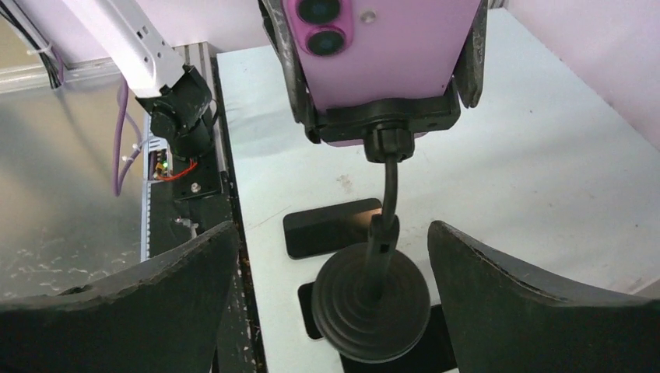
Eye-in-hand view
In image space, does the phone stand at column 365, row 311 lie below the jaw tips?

Yes.

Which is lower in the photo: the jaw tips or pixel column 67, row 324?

Pixel column 67, row 324.

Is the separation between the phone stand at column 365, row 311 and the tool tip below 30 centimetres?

Yes.

